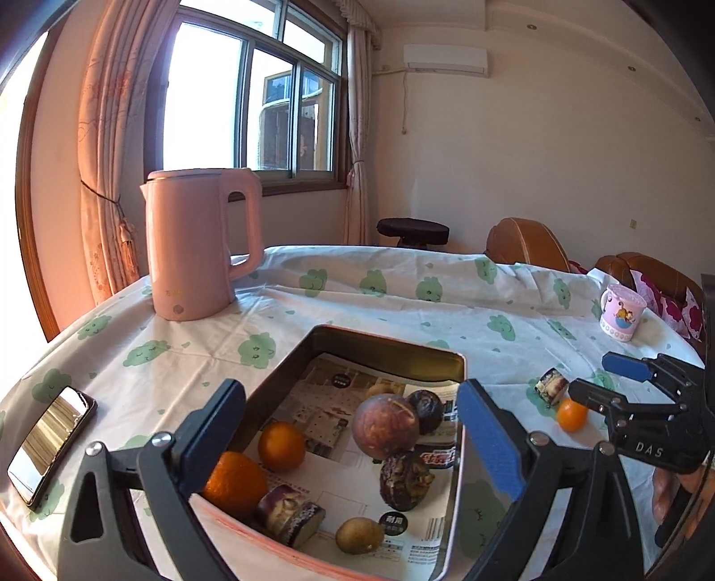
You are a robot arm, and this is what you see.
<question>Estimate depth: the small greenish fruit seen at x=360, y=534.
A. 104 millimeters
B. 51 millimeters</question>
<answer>A</answer>
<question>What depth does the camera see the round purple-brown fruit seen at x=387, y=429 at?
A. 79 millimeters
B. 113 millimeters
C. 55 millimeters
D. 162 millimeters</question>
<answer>D</answer>
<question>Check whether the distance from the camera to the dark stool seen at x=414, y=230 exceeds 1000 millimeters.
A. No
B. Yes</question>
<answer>B</answer>
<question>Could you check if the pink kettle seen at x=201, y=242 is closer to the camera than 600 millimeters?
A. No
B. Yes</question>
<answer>B</answer>
